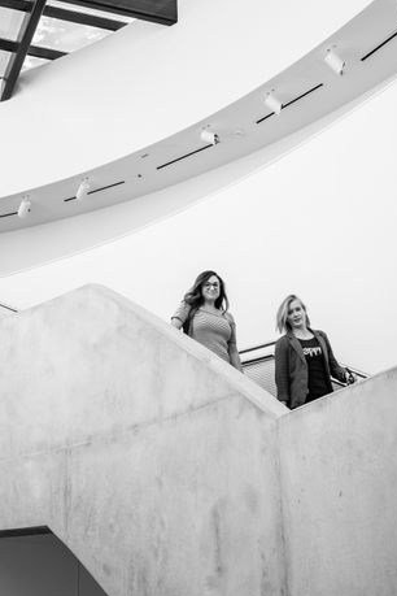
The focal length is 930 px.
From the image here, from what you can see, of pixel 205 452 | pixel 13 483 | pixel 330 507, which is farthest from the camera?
pixel 13 483

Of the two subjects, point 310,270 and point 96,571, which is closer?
point 96,571

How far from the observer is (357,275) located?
979 cm

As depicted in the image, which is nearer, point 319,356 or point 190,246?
point 319,356

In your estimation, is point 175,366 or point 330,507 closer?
point 330,507

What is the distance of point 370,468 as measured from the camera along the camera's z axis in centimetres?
463

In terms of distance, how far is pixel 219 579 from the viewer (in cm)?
561

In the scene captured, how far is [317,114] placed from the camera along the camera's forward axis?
517 inches

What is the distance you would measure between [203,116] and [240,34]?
123cm

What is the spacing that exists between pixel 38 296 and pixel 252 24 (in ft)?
17.2

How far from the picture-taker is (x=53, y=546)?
400 inches

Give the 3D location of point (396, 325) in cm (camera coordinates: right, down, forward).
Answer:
(187, 25, 905)

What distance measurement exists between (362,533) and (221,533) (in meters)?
1.22

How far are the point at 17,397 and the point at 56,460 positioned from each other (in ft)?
2.41

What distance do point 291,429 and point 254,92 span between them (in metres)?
7.82

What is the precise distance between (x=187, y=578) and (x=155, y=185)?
33.8ft

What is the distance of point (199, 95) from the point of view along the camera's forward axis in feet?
43.3

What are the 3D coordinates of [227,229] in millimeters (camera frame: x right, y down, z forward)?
(372, -894, 12045)

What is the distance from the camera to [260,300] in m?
11.5

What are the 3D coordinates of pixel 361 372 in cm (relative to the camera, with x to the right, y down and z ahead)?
(154, 70, 906)

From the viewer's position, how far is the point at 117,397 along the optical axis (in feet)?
21.8

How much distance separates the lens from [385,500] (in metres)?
4.52

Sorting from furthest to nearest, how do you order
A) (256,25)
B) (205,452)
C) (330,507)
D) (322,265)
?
(256,25) → (322,265) → (205,452) → (330,507)
